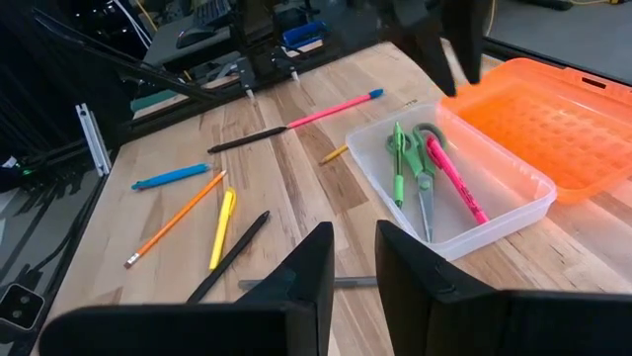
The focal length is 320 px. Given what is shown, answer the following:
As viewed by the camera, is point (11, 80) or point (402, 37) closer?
point (402, 37)

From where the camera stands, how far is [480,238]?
10.68 inches

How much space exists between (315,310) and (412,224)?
29.1cm

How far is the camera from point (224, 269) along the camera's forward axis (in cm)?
35.1

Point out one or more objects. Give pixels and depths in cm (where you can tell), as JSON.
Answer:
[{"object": "green pen", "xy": [397, 162], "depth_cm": 39.0}, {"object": "clear tub", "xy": [464, 202]}, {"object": "pink pen", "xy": [456, 178], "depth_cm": 33.8}]

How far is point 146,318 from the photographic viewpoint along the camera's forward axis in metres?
0.03

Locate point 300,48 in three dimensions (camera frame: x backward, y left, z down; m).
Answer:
(-0.805, 0.052, -0.328)

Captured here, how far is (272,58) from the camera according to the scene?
706 mm

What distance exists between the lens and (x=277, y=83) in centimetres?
71.9

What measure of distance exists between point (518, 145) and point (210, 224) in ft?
1.27

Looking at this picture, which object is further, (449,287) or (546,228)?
(546,228)

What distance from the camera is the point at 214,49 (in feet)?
3.19

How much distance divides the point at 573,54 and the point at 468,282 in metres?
2.74

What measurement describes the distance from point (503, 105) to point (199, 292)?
17.07 inches

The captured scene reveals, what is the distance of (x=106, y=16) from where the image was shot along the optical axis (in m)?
2.83

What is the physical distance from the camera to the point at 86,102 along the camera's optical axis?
2.090 ft

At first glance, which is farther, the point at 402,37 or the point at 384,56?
the point at 384,56

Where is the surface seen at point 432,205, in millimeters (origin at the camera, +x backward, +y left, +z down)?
(-339, -118, 28)
